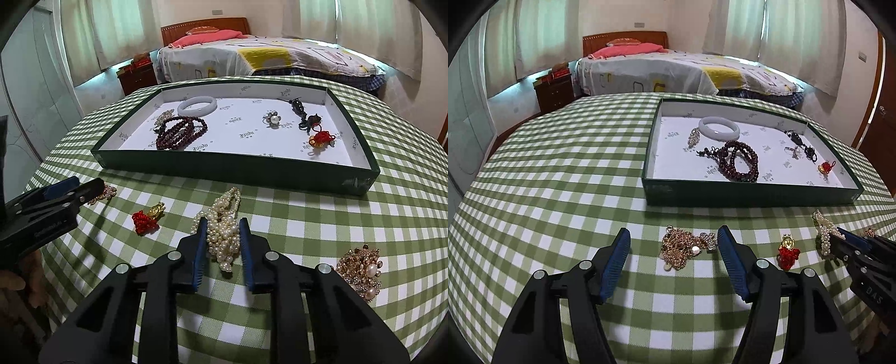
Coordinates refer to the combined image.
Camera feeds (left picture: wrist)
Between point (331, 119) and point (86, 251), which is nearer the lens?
point (86, 251)
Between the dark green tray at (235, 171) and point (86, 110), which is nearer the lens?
the dark green tray at (235, 171)
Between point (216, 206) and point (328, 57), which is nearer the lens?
point (216, 206)
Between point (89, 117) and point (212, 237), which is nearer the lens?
point (212, 237)
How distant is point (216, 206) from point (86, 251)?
14.5 centimetres
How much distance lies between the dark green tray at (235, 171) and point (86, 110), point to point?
278.8 centimetres
